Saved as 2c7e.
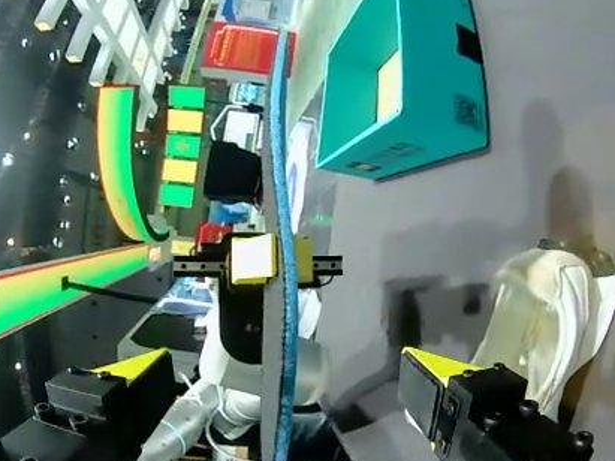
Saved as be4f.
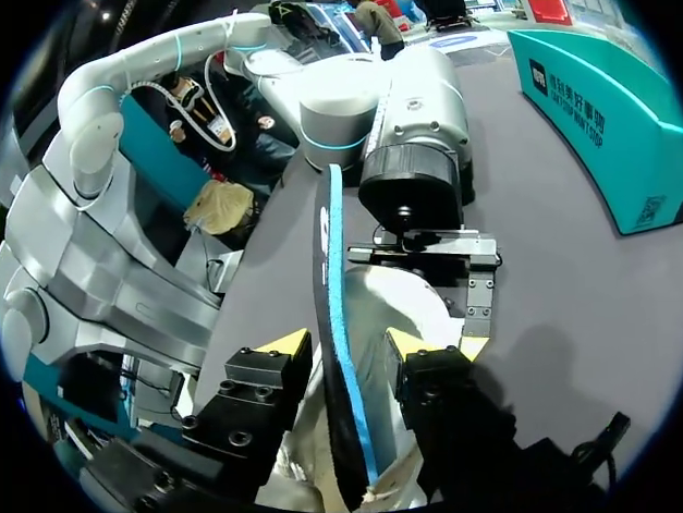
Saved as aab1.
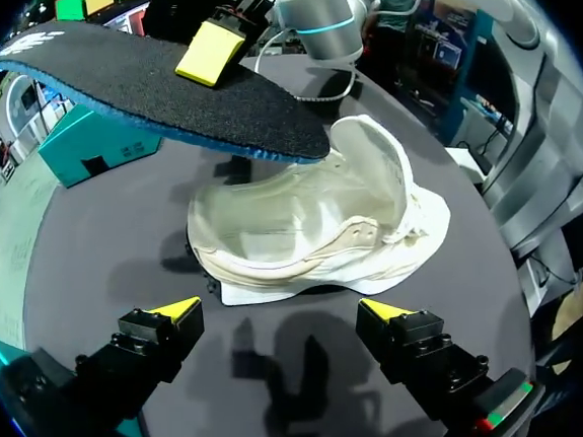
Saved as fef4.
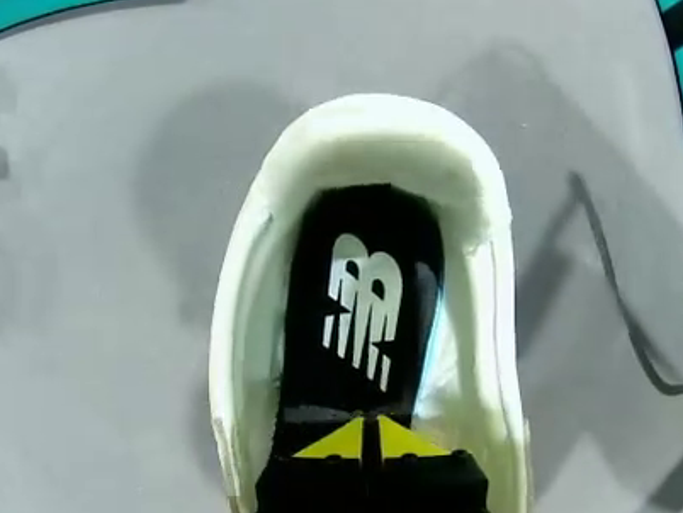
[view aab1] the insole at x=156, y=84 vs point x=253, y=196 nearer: The insole at x=156, y=84.
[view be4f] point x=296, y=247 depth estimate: 0.4 m.
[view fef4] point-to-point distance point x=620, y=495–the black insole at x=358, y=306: 0.3 m.
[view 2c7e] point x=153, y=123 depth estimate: 6.9 m.
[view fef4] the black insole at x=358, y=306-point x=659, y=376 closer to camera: The black insole at x=358, y=306.
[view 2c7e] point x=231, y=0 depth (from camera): 6.1 m.
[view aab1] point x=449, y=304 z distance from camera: 0.2 m.
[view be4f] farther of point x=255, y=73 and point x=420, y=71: Point x=255, y=73.
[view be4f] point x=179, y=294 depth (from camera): 0.6 m.
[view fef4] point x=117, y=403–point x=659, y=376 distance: 0.4 m.
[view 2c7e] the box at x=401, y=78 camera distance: 0.3 m.
